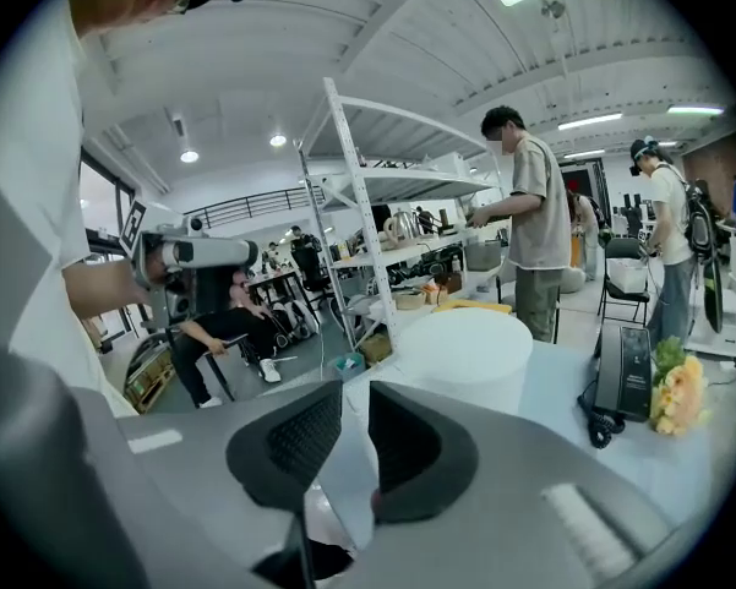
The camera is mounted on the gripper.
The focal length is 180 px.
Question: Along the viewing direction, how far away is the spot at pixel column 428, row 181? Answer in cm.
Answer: 118.6 centimeters

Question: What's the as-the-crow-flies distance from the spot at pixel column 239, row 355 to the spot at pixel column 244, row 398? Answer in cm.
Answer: 88.6 centimeters

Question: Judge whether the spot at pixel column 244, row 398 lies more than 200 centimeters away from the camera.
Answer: no

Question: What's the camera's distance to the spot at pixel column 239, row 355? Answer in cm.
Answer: 182.3 centimeters

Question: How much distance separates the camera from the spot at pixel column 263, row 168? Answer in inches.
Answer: 212.7 inches

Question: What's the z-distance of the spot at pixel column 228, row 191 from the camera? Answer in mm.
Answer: 4944 millimeters

